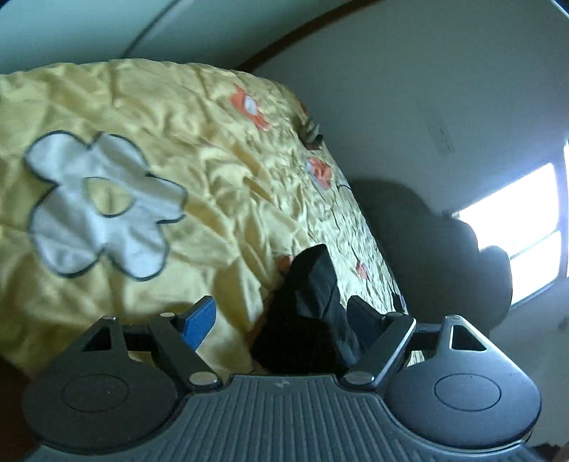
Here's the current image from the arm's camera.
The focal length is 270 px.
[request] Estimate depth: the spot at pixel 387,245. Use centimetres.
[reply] 138.4
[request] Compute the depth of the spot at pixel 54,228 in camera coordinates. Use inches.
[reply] 3.6
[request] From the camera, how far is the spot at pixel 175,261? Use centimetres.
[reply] 15.5
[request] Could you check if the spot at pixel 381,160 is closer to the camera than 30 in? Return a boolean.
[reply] False
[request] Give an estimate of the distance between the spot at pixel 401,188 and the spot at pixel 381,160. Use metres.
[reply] 0.176
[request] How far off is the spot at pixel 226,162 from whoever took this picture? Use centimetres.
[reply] 25.8
